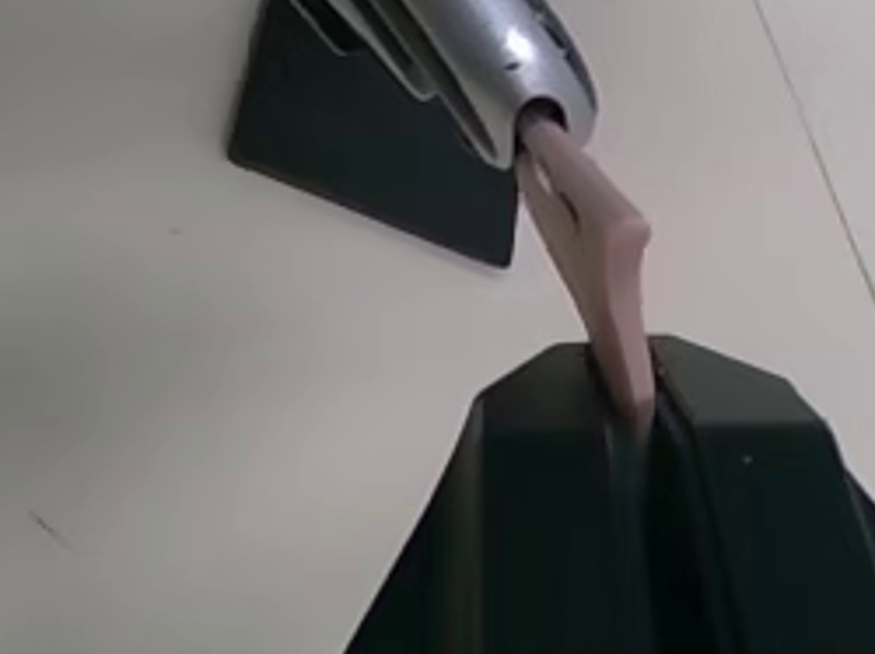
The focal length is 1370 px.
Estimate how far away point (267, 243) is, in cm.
21.3
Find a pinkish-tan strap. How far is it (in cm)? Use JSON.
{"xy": [593, 229], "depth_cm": 8.4}
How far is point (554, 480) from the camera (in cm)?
7.3
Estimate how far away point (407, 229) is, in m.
0.23
